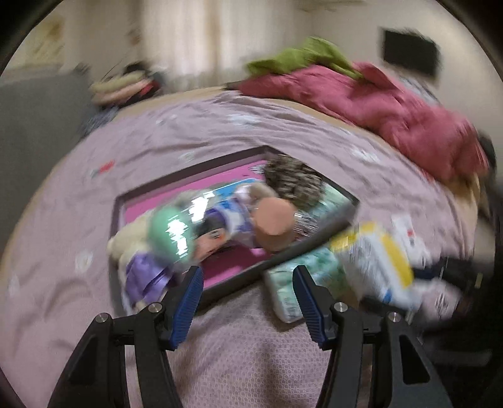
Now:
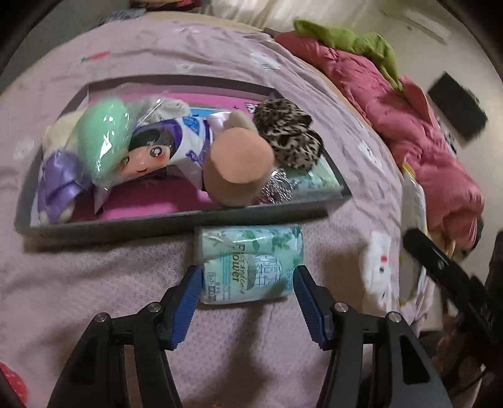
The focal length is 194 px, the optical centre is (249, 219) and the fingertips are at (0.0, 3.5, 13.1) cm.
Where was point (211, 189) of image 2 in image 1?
[264, 244]
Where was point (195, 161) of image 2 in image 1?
[245, 231]
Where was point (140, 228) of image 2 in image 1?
[224, 288]
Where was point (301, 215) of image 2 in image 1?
[330, 234]
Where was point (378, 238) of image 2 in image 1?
[399, 220]
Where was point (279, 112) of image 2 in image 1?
[280, 169]
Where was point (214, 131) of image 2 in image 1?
[247, 205]
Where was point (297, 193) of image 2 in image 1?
[320, 221]
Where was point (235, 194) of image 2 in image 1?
[280, 241]
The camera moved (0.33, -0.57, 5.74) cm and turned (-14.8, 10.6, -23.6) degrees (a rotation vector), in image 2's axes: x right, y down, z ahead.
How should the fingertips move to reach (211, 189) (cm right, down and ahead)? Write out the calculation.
In image 1: (264, 244)
Lens distortion: too large to triangulate
Depth ~ 12.0 cm
Right of the camera ~ -2.4 cm
Down from the camera ~ -2.0 cm
Offset = (right, down, depth) - fingertips = (-2.4, -2.0, 12.0) - (0.0, 3.5, 13.1) = (-2.4, -5.5, -1.1) cm
Is that point where the fingertips would close? no
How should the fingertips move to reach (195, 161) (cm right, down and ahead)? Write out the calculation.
In image 1: (245, 231)
Lens distortion: too large to triangulate
Depth ~ 12.4 cm
Right of the camera ~ -3.7 cm
Down from the camera ~ -4.0 cm
Offset = (right, down, depth) - fingertips = (-3.7, -4.0, 12.4) - (0.0, 3.5, 13.1) = (-3.7, -7.5, -0.7) cm
Is that point where the fingertips would close? no
